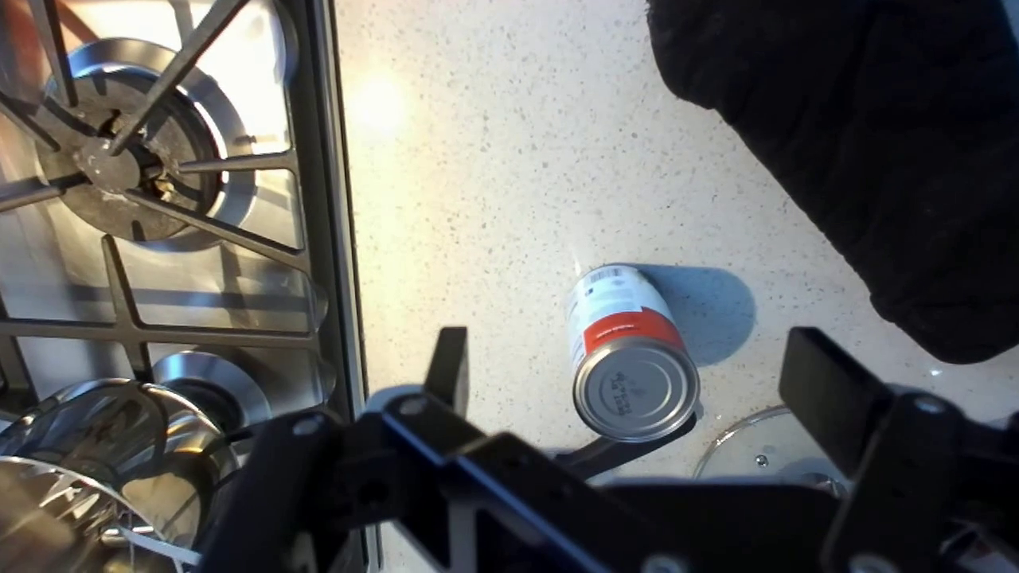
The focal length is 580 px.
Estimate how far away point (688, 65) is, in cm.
34.9
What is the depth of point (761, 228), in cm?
41.6
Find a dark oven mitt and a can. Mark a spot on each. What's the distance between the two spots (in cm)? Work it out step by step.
Dark oven mitt: pixel (861, 88), depth ≈ 35.4 cm
Can: pixel (634, 371), depth ≈ 33.7 cm
Difference in the image plane ≈ 22.0 cm
Depth difference = 35.4 − 33.7 = 1.7 cm
Distance = √(difference in the image plane² + depth difference²) = √(22.0² + 1.7²) = 22.1 cm
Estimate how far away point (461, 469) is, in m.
0.091
